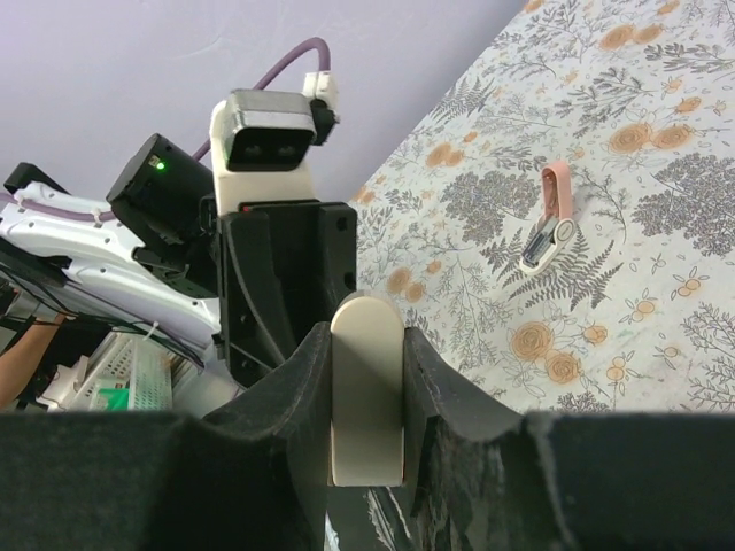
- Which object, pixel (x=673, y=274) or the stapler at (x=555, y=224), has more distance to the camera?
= stapler at (x=555, y=224)
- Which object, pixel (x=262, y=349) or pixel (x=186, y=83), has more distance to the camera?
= pixel (x=186, y=83)
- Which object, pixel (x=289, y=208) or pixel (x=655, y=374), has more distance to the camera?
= pixel (x=655, y=374)
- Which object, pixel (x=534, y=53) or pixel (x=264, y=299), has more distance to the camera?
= pixel (x=534, y=53)
